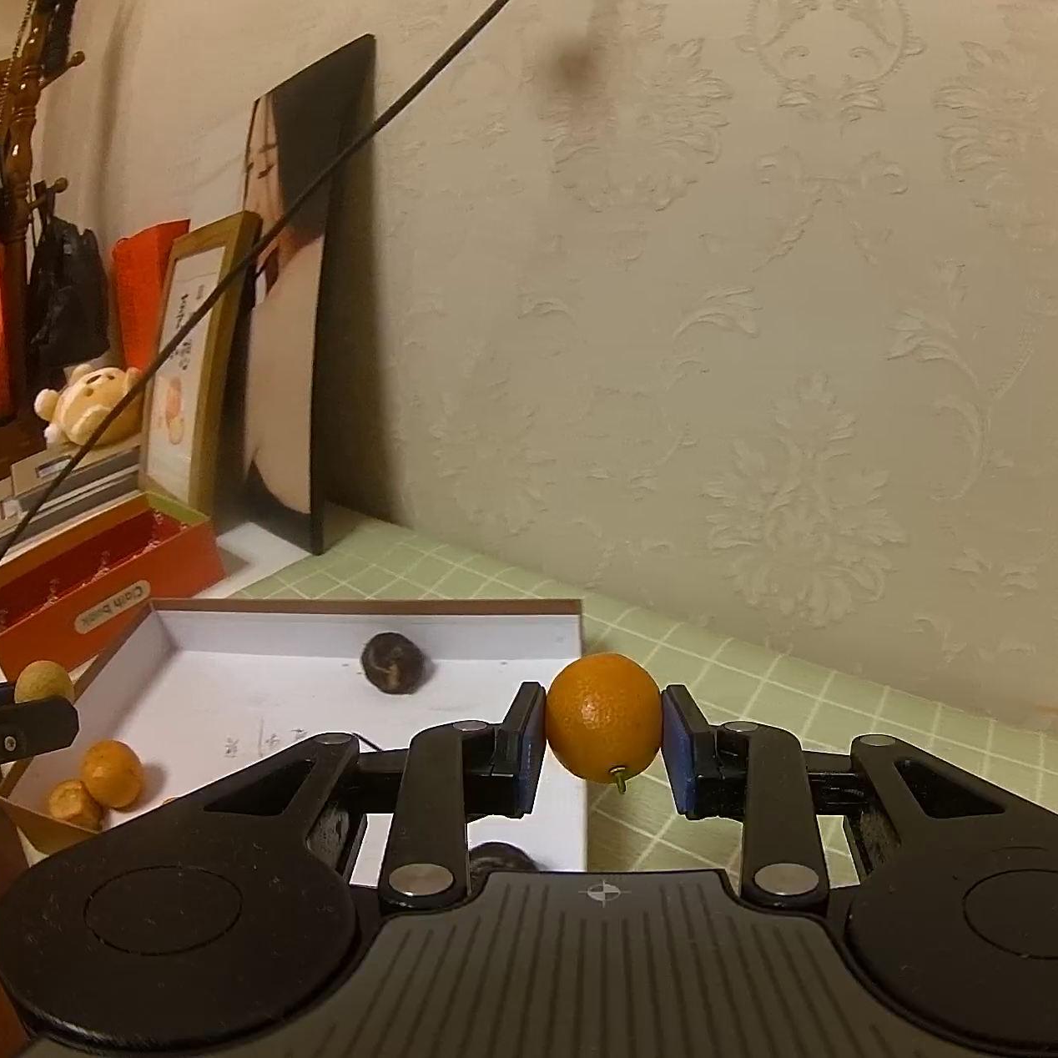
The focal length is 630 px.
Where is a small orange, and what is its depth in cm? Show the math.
Pixel: (602, 709)
Opposite edges: (584, 779), (624, 657)
Size in pixels = sqrt((624 - 584)^2 + (779 - 657)^2) = 128 px
Physical size ≈ 2.9 cm
Distance from the camera = focal length * physical size / size in pixels = 630 * 2.9 / 128 = 14.3 cm
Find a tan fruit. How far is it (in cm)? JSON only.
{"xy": [111, 769], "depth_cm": 24.8}
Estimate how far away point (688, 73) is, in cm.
30.2
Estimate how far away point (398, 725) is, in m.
0.344
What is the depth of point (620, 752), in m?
0.128
